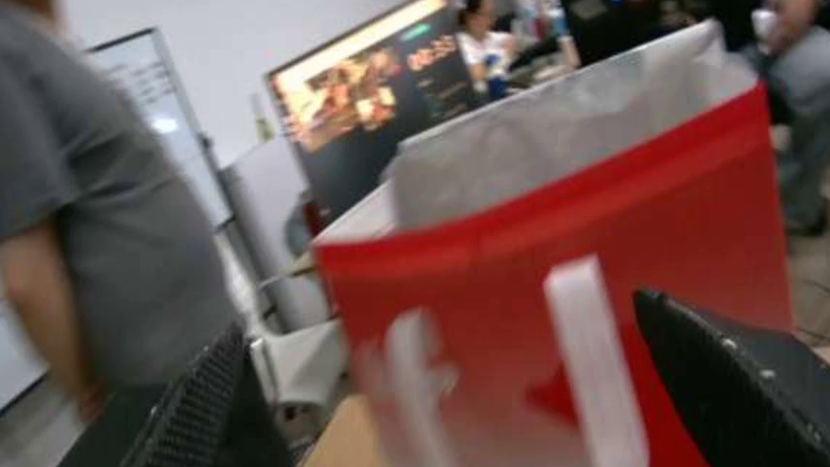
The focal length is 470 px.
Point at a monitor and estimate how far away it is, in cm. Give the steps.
Position in the image: (391, 79)
Opposite edges: (295, 149), (463, 62)
Size in the image = √((463 − 295)² + (149 − 62)²) = 189 px
Real size ≈ 56.5 cm
Distance from the camera = focal length × real size / size in the image = 470 × 56.5 / 189 = 140.5 cm
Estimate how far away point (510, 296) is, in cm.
25.3
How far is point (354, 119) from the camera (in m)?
1.37
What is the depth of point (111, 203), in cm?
83.1
